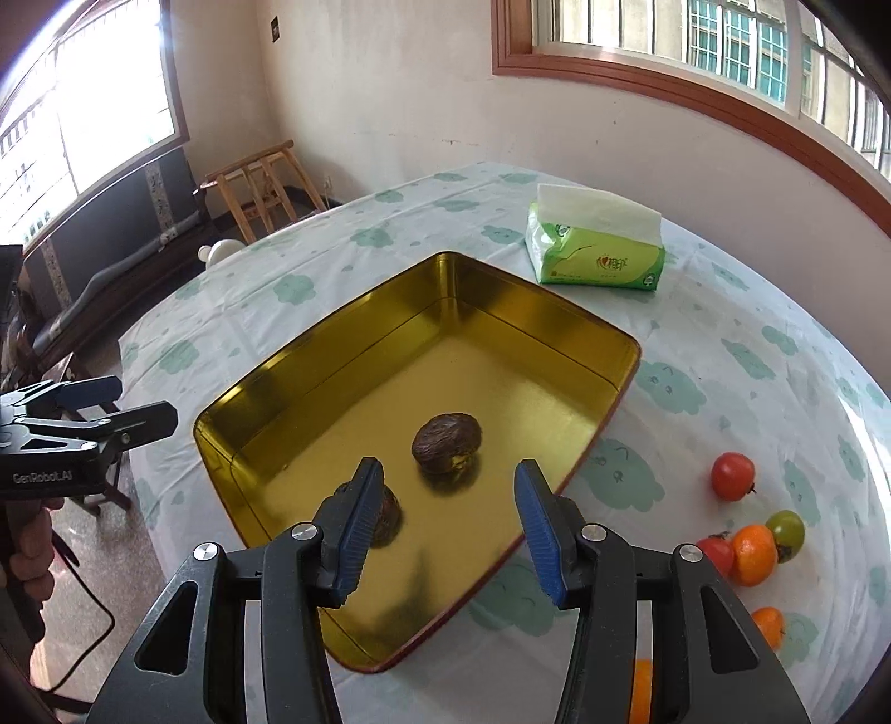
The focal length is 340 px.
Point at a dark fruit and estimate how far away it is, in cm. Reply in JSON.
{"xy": [444, 446], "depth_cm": 17.7}
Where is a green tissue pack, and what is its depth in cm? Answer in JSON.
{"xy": [583, 235], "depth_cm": 27.7}
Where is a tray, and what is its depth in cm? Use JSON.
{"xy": [453, 335], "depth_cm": 27.1}
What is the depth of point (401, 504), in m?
0.185
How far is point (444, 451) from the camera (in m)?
0.175
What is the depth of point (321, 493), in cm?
18.9
